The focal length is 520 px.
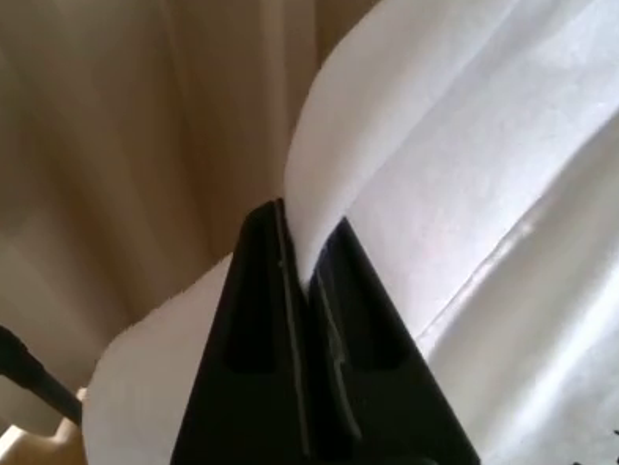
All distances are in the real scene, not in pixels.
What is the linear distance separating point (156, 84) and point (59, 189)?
20.1 cm

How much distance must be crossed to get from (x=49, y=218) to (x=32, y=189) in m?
0.066

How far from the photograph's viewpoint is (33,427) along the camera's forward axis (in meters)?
1.123

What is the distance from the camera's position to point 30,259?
737 millimetres

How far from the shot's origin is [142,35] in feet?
1.894

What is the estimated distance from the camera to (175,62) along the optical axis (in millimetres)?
630

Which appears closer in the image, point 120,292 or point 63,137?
point 63,137

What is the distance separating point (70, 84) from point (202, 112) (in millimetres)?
190

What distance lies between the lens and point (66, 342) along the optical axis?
95.4 centimetres

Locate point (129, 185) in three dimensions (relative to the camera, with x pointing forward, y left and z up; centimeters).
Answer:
(73.8, 26.8, 7.1)

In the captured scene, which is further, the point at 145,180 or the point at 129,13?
the point at 145,180

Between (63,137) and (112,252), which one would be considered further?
(112,252)

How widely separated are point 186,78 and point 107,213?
0.248 meters

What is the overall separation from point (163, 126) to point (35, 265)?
0.304 metres

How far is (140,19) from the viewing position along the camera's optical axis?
56.1cm

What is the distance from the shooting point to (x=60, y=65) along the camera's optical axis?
54.7 cm

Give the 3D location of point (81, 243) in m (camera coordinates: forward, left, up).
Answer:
(0.773, 0.361, -0.017)

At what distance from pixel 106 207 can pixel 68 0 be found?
0.323 meters

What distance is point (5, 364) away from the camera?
1.340 feet

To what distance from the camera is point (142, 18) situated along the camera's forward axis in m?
0.560

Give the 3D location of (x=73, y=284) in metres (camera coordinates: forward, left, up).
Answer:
(0.833, 0.404, -0.088)
